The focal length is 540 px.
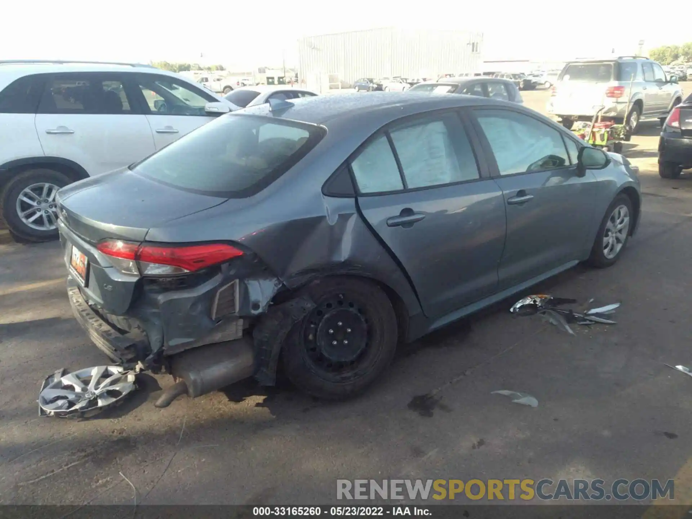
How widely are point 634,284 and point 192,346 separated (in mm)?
3824

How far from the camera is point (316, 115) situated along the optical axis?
3270 millimetres

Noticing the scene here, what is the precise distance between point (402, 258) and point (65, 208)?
1885 mm

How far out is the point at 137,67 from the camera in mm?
6566

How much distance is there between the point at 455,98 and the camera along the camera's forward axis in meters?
3.64

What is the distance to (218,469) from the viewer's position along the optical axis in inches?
102

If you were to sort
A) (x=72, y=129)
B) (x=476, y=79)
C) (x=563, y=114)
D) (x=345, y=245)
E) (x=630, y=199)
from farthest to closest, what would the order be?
(x=563, y=114), (x=476, y=79), (x=72, y=129), (x=630, y=199), (x=345, y=245)

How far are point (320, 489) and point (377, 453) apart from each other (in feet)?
1.18

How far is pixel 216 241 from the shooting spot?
2498 millimetres

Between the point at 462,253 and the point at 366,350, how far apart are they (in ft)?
2.92

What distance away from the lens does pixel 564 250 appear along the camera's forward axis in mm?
4246

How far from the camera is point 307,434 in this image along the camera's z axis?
2844 mm

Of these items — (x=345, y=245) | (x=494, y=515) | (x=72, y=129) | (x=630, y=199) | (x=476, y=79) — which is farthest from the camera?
(x=476, y=79)

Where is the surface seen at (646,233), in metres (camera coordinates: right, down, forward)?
(3.33, -0.29, 5.96)

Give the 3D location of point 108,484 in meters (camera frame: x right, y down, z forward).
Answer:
(-1.11, 1.05, 2.51)

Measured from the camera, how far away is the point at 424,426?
2891mm

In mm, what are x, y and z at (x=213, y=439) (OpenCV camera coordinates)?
(-693, 939, 2803)

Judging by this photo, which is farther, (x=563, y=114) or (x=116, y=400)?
(x=563, y=114)

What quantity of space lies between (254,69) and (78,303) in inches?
2183

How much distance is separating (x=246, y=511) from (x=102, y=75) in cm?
550

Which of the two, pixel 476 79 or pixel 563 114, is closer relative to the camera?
pixel 476 79

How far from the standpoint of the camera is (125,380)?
3.19 meters
